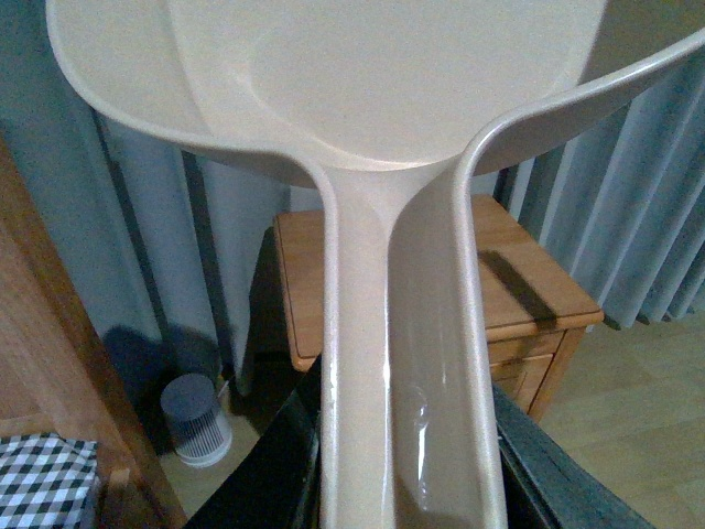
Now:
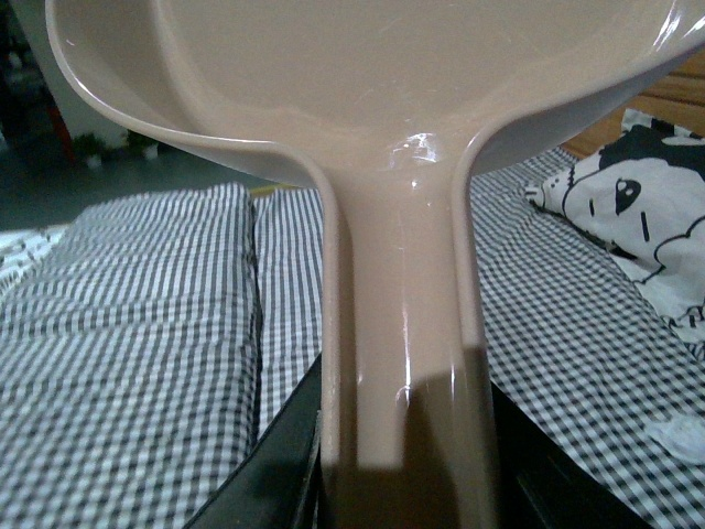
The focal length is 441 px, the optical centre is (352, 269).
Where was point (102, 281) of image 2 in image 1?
out of view
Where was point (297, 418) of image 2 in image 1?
on the gripper
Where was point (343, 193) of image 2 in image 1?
moved
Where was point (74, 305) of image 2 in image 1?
out of view
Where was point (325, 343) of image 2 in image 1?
moved
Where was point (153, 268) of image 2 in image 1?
out of view
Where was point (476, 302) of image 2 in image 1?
moved
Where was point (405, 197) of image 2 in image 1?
moved
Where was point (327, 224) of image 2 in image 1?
moved
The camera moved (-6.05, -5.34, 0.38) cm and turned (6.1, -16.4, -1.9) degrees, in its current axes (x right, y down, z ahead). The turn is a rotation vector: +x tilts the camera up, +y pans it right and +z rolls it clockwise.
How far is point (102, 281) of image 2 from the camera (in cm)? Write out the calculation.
In image 1: out of view, so can't triangulate
Depth by eye ≈ 91.3 cm
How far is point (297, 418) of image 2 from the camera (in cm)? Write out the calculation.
In image 1: it moves with the camera, so can't triangulate
Depth by eye ≈ 7.8 cm
